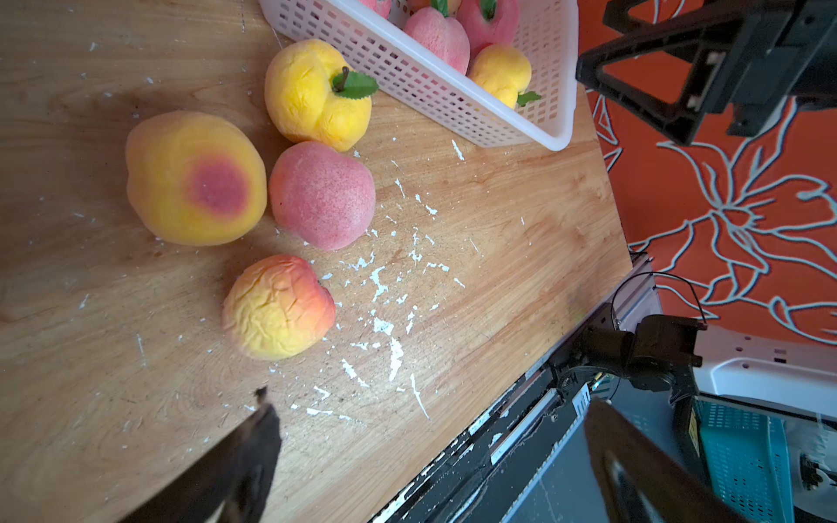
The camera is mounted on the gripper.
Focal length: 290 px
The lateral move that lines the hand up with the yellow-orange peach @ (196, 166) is 127 mm left.
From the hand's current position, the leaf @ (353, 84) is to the left.
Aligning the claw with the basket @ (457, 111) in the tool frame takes 37 mm right and 73 mm up.
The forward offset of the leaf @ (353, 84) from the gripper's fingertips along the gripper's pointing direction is 188 mm.
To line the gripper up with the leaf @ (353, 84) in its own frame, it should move 52 mm left and 95 mm up.
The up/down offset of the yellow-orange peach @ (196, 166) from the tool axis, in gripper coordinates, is 55 mm up.
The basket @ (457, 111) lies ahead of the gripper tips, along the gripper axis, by 278 mm.
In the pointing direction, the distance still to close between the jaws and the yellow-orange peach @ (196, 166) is 105 mm.
